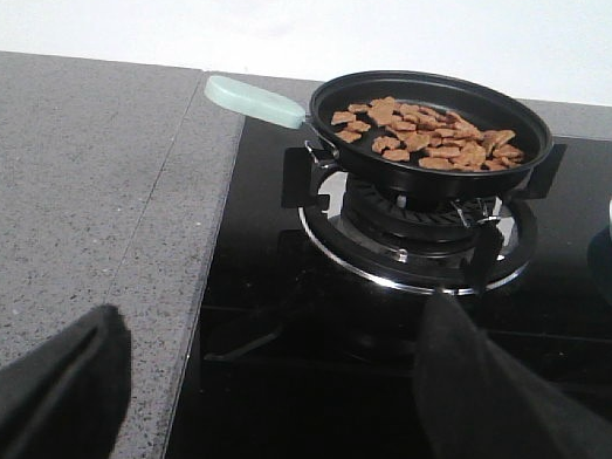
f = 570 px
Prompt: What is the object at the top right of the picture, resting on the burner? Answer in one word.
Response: Pan

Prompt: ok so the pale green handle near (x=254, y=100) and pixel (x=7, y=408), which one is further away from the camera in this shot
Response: pale green handle near (x=254, y=100)

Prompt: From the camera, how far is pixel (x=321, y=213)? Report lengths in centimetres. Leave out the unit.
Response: 42.1

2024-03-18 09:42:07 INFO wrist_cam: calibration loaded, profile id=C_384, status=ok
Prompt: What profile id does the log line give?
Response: C_384

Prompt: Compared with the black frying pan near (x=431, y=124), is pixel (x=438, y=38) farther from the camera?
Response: yep

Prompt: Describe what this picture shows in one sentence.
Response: A black frying pan with a pale green handle holds small brown pieces and sits on a gas burner set in a glossy black stovetop, beside a speckled grey countertop.

